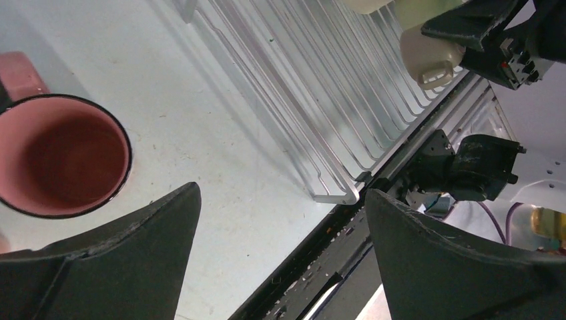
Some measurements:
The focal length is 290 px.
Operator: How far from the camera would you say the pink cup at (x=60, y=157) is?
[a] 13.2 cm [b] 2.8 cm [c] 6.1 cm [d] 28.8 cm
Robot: d
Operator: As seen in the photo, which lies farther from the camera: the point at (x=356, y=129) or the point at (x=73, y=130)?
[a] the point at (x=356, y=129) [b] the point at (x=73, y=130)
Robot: a
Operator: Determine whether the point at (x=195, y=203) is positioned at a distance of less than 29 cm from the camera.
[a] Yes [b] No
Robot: a
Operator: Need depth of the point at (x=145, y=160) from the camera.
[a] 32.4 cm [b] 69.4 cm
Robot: a
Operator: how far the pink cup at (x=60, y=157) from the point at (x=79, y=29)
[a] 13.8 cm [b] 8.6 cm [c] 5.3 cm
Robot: a
